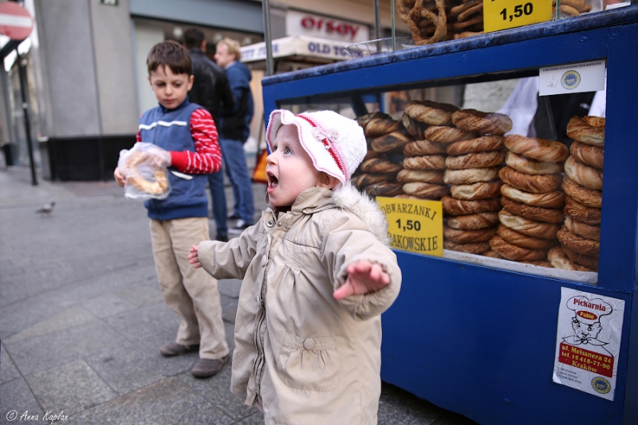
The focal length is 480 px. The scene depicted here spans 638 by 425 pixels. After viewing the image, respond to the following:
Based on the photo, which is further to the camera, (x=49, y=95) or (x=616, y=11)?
(x=49, y=95)

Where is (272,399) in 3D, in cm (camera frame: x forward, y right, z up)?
(148, -14, -58)

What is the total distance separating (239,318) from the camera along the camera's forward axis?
65.9 inches

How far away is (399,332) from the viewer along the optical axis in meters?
2.18

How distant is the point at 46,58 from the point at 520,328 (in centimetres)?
1134

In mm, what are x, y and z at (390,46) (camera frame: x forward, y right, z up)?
(2502, 374, 870)

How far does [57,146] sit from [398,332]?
10.6m

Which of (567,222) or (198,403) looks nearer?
(567,222)

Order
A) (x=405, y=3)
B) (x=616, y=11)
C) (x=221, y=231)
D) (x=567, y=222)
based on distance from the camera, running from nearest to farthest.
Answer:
(x=616, y=11) → (x=567, y=222) → (x=405, y=3) → (x=221, y=231)

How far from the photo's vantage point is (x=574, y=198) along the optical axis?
1678 millimetres

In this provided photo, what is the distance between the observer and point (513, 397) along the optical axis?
1810 millimetres

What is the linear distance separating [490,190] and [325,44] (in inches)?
218

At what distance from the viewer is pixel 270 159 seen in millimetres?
1550

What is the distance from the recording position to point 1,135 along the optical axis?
62.7 ft

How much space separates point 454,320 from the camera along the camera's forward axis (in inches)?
77.0

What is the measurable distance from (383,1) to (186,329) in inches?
91.5

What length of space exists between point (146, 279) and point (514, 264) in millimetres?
3438

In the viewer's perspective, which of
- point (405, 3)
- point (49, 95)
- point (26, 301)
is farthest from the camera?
point (49, 95)

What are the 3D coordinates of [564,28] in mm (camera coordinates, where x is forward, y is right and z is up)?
(1514, 778, 585)

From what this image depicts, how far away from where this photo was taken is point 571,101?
85.0 inches

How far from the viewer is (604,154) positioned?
1519 mm

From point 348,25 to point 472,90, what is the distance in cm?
978

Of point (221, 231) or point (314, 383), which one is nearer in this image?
point (314, 383)
